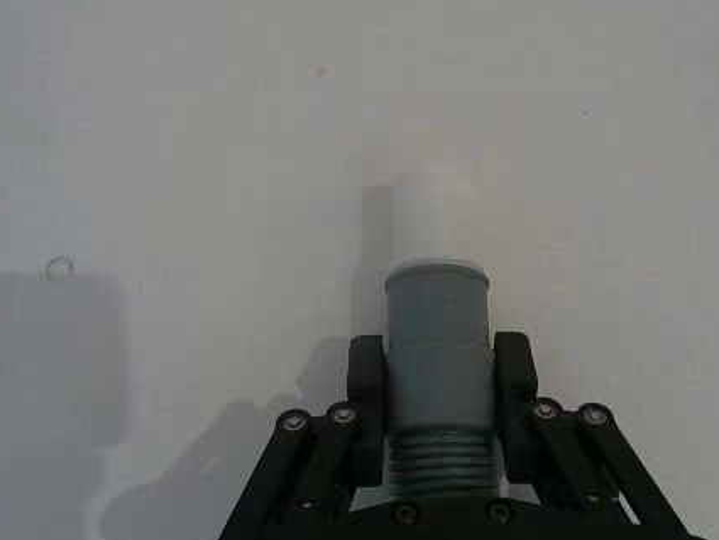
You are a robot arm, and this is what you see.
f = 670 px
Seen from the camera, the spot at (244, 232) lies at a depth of 19 centimeters.
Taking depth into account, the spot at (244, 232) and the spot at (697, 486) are 14 centimeters apart.
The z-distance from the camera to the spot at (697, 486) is 16 centimeters.
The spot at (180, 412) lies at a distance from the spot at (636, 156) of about 14 centimeters.
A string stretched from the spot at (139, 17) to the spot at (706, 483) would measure 21 centimeters.
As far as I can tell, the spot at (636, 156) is 19 centimeters from the camera.
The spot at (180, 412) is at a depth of 17 centimeters.
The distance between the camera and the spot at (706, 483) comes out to 16 centimeters.
